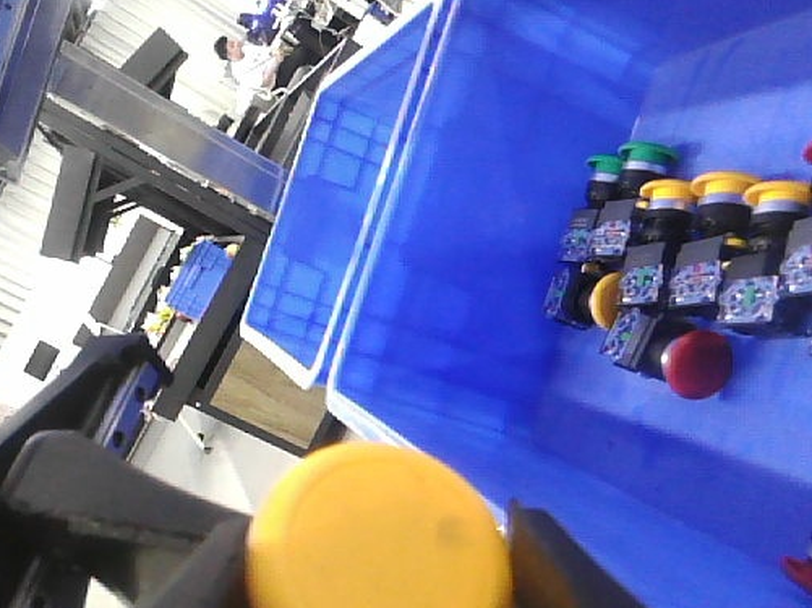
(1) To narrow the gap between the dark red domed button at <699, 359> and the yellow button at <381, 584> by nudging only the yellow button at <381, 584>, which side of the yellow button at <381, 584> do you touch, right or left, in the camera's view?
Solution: left
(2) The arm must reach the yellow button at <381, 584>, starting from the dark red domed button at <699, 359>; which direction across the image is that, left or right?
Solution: left
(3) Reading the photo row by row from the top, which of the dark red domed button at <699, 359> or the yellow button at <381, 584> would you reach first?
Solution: the dark red domed button
